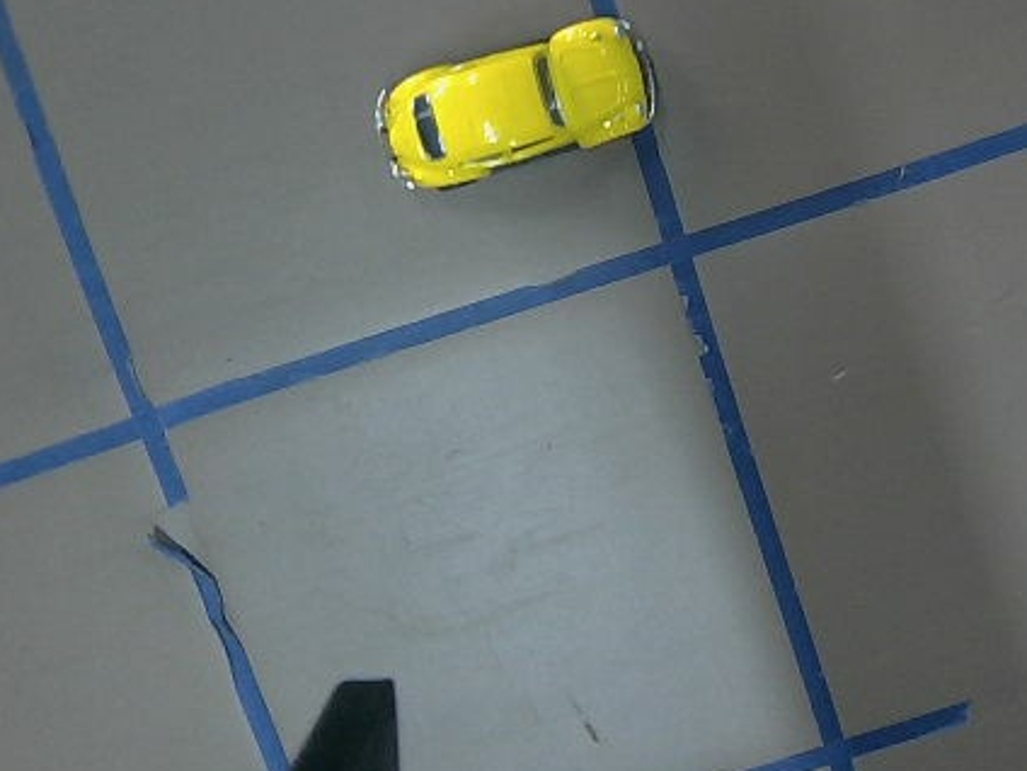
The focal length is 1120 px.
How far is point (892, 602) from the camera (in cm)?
50.5
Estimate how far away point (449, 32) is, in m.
0.471
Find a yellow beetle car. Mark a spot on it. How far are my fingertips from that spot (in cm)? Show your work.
Where the fingertips would meet: pixel (728, 708), depth: about 16.0 cm
Yellow beetle car: pixel (577, 88), depth: about 44.4 cm
Forward = object depth - fingertip depth = 44.4 - 16.0 = 28.4 cm
Right of the fingertips: about -3.8 cm
Down from the fingertips: about -14.3 cm
Total distance = sqrt(forward^2 + right^2 + down^2) = sqrt(28.4^2 + (-3.8)^2 + (-14.3)^2) = 32.0 cm
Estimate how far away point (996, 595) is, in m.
0.505
